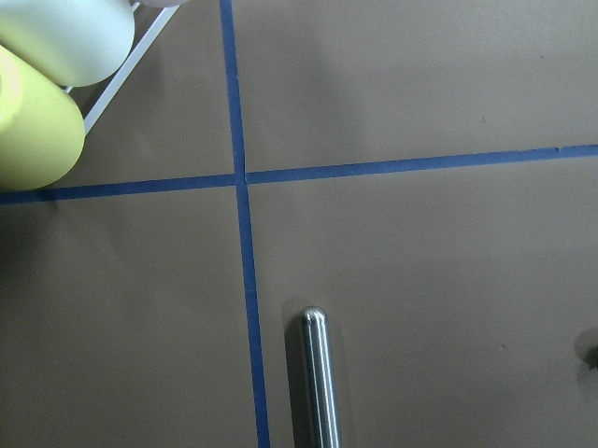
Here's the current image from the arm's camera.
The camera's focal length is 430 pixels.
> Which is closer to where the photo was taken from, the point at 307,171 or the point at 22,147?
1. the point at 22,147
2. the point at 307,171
1
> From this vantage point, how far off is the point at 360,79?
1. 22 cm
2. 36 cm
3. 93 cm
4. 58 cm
2
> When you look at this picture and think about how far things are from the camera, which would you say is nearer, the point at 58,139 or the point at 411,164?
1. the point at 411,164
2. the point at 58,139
2
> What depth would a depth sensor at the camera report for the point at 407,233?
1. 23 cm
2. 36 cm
2
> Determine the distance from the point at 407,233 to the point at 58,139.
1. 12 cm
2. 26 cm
2
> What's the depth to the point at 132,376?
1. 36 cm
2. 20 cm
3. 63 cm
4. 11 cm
1
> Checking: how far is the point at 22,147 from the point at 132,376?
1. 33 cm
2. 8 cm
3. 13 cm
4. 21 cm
4
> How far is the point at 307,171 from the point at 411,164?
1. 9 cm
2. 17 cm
1
